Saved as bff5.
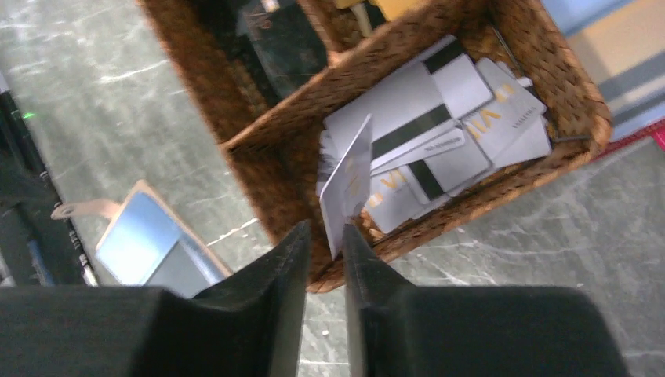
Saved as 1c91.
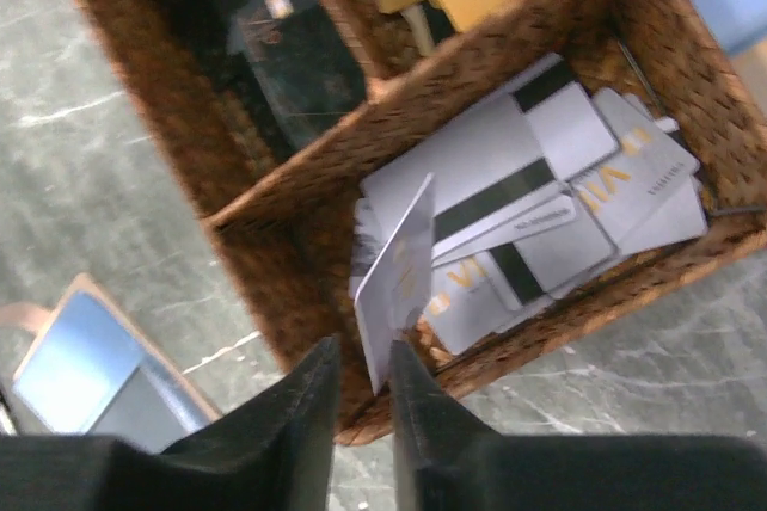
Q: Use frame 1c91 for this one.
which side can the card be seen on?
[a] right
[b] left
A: a
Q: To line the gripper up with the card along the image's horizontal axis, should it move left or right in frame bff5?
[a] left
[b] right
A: b
